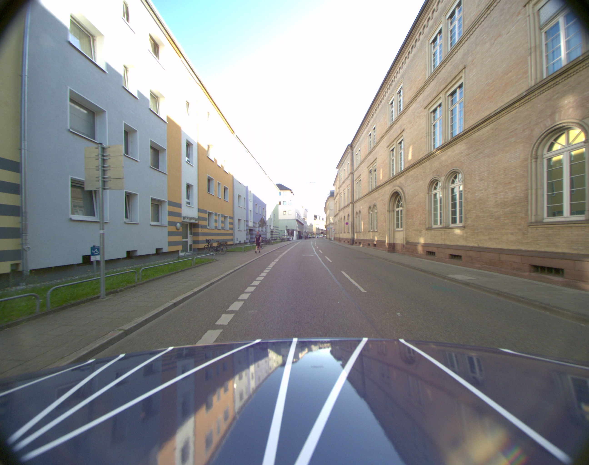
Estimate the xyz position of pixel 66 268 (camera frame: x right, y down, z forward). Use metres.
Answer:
(-7.04, 1.03, 6.36)

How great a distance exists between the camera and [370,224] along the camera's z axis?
22.4 m

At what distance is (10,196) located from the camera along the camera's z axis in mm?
5125

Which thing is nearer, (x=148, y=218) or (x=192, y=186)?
(x=148, y=218)

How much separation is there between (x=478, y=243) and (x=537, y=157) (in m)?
3.44

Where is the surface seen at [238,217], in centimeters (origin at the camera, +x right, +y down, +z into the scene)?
(-637, -189, 2309)

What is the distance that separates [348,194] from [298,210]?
140 feet

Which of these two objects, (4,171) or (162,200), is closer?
(4,171)

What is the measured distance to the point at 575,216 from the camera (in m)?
5.68

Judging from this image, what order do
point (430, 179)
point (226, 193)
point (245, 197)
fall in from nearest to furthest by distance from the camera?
point (430, 179), point (226, 193), point (245, 197)

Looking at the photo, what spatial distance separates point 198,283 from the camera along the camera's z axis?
6874mm

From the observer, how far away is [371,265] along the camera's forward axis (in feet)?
37.0

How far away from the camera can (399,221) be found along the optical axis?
54.4 feet

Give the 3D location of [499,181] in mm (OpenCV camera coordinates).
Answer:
(7389, -1921, 7501)

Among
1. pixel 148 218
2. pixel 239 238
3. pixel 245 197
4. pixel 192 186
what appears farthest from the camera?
pixel 245 197

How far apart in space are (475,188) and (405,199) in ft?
18.8

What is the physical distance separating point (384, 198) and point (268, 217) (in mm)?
23595

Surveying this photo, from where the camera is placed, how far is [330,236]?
6293 centimetres

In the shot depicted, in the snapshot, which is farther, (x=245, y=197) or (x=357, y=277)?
(x=245, y=197)

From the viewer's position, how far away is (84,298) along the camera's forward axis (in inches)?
193

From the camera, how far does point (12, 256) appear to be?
17.0ft

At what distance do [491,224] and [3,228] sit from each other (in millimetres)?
14777

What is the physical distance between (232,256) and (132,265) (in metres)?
6.14
